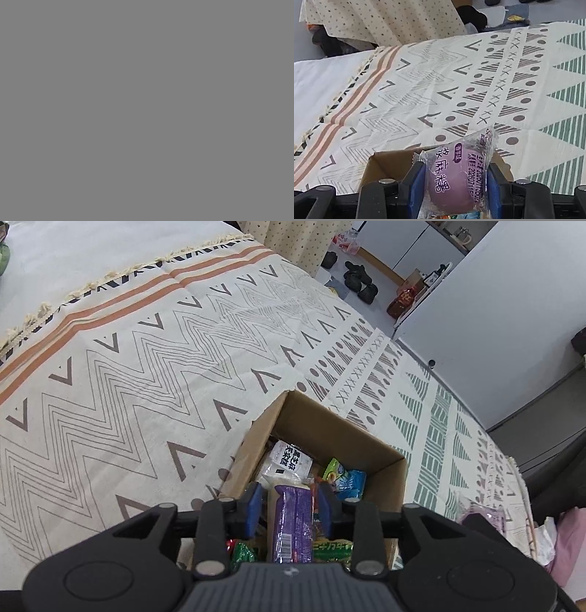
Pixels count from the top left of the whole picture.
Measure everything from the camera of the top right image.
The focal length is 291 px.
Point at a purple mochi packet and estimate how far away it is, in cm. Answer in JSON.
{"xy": [454, 181], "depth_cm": 12.4}
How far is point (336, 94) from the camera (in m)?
0.761
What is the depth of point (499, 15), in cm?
183.5
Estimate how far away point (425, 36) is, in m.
0.985
